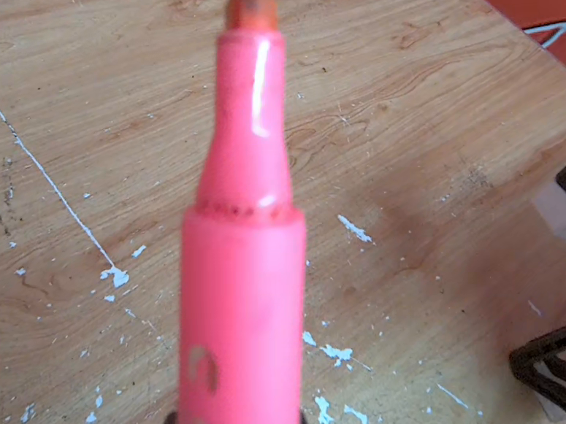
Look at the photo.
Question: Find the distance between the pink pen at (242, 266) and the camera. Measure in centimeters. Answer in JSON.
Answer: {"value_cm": 5.3}

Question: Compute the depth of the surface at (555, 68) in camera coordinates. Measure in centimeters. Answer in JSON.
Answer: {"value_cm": 57.6}

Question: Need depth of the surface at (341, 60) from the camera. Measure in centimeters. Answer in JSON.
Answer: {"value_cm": 47.6}

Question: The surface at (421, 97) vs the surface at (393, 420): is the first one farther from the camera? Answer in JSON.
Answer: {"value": true}

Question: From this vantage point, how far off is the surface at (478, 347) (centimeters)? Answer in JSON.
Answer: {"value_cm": 36.0}

